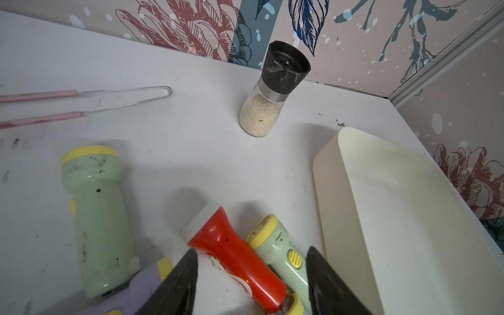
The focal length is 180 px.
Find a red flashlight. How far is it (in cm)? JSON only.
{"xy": [237, 262], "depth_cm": 17.5}
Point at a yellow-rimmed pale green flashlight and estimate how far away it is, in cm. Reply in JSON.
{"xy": [278, 251], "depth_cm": 19.2}
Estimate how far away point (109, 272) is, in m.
0.137
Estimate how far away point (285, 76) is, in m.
0.220
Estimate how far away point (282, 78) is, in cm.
22.3
